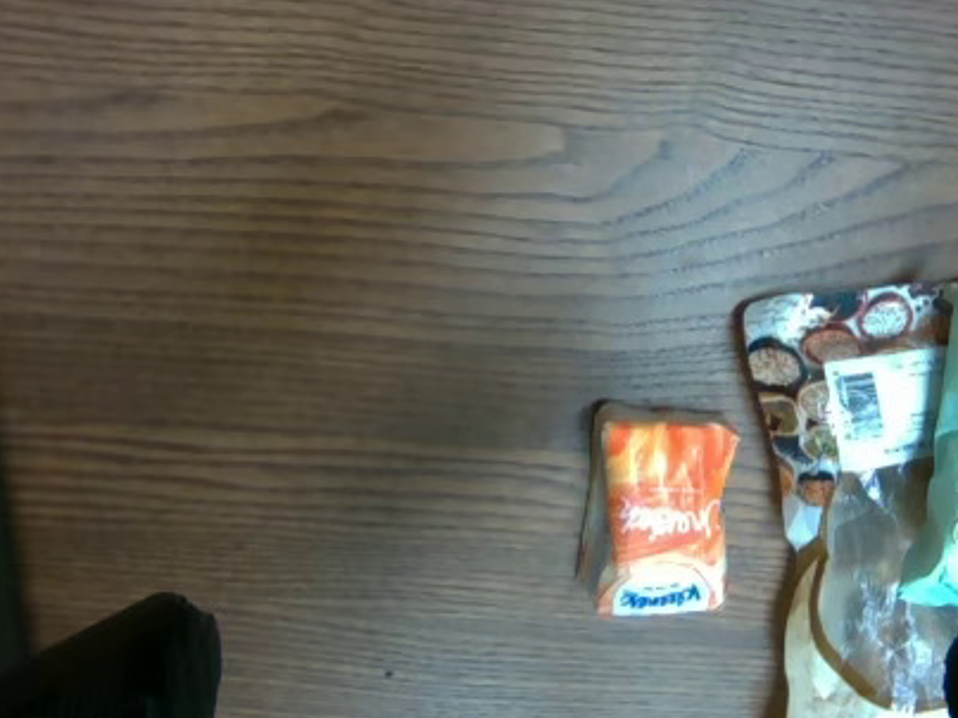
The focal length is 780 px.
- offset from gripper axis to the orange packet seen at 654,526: 1.1 in right and 3.9 in down.
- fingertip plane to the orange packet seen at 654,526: 5.9 in.
